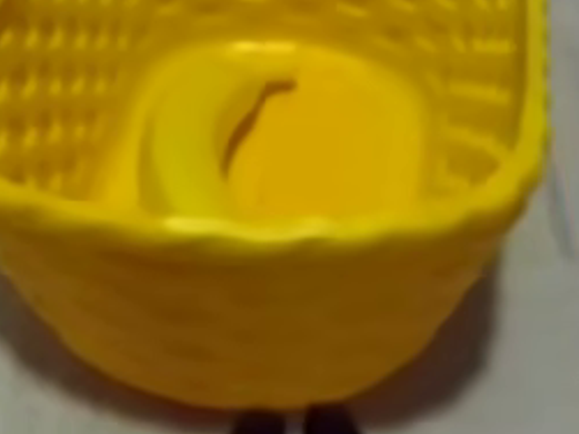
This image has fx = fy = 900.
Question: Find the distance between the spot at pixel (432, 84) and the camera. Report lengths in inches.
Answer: 15.3 inches

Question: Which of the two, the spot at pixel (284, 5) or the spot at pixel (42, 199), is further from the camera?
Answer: the spot at pixel (284, 5)

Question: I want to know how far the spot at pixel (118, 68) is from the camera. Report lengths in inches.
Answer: 15.0 inches

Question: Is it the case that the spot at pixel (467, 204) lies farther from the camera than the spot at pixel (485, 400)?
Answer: no

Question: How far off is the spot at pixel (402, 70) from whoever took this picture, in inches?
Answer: 15.8 inches

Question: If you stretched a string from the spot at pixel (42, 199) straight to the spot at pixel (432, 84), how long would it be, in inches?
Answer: 8.7 inches

